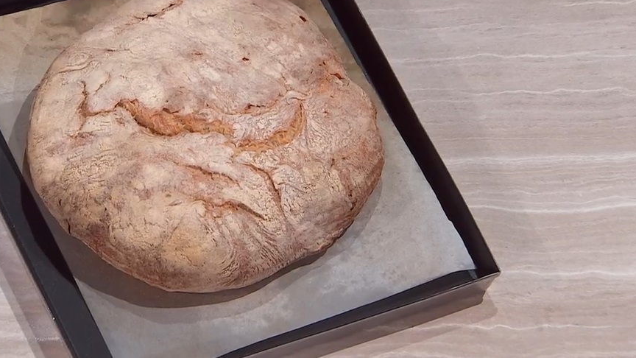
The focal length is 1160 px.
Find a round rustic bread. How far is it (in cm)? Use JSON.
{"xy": [205, 137], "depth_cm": 91.6}
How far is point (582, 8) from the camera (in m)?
1.157
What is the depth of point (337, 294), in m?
0.961
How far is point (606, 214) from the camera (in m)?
1.055
